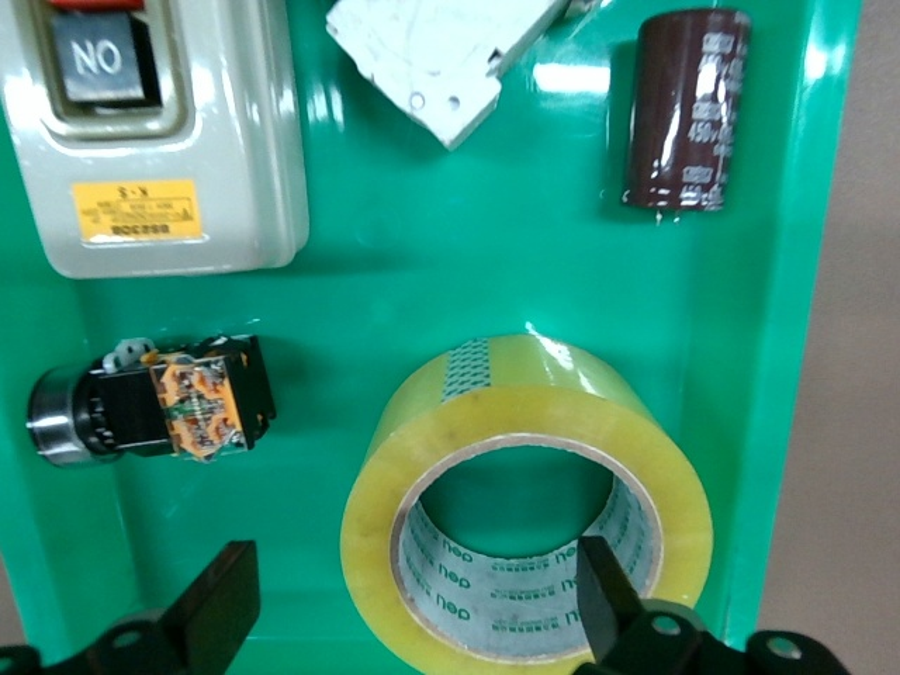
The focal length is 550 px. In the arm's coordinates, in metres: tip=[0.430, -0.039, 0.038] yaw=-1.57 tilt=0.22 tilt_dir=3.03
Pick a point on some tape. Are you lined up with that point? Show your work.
Tape: pixel (464, 423)
Where the gripper would land: (429, 472)
Error right in the image ≈ 0.014 m
Error up in the image ≈ 0.042 m
Image right, in the arm's axes = (cos(yaw), sin(yaw)) = (cos(-1.57), sin(-1.57)) = (0.001, -1.000)
Image up, in the arm's axes = (-sin(yaw), cos(yaw)) = (1.000, 0.001)
Move = error right × image right + error up × image up = 0.014 × (0.001, -1.000) + 0.042 × (1.000, 0.001) = (0.042, -0.014) m
Goal = tip + move = (0.430, -0.039) + (0.042, -0.014) = (0.472, -0.053) m
Length of the move = √(0.042² + (-0.014)²) = 0.044 m
Lined up (within 0.02 m)? 0.044 ≥ 0.02, so no
